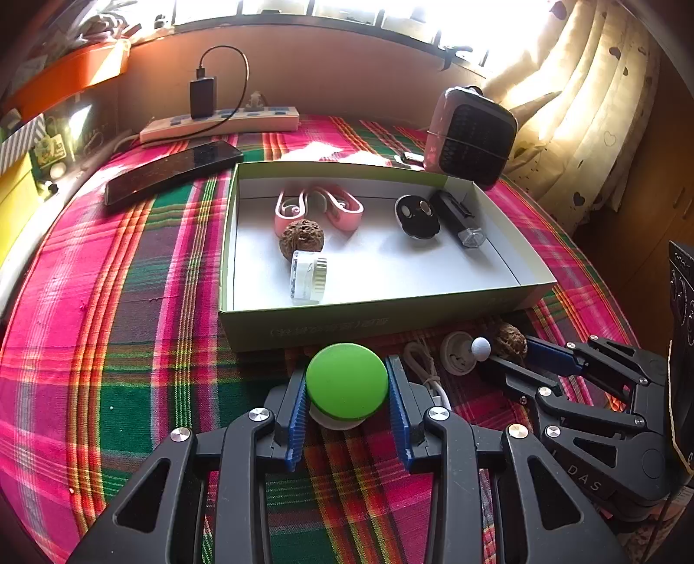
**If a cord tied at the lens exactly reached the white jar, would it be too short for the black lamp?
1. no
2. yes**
2.

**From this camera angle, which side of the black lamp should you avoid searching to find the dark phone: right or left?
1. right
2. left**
1.

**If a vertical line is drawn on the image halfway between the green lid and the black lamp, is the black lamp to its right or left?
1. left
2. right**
2.

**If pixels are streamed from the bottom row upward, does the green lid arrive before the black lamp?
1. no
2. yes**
2.

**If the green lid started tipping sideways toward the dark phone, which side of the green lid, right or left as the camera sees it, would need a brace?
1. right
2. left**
2.

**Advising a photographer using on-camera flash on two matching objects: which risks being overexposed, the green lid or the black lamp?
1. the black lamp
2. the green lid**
2.

